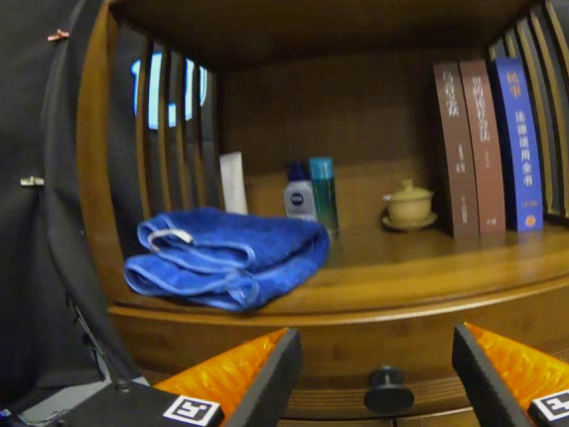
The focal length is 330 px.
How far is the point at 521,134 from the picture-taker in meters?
0.31

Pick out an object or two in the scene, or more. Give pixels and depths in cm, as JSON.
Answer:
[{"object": "wooden cabinet", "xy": [368, 303], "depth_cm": 24.6}, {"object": "small lidded cup", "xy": [410, 206], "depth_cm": 44.9}, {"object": "folded blue towel", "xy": [225, 258], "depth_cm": 29.6}]

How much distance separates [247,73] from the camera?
1.917 feet

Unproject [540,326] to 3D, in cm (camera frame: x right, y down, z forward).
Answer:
(19.7, 11.2, 18.8)

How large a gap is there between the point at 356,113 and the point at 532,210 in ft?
1.16

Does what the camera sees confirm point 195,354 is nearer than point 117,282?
Yes

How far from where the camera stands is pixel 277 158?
0.59 m

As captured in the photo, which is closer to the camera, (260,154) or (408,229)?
(408,229)

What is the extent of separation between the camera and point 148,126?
15.46 inches

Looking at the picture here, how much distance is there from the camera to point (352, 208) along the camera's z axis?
0.57 metres

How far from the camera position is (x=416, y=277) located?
27.8 cm

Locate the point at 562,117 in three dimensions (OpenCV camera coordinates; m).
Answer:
(0.339, -0.140, 0.280)

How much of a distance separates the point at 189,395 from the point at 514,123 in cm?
43.7

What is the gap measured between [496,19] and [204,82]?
1.721 feet

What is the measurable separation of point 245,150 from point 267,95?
12.5 cm

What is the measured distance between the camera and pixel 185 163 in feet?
1.60

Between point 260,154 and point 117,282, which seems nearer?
point 117,282

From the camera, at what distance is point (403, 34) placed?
43.3cm
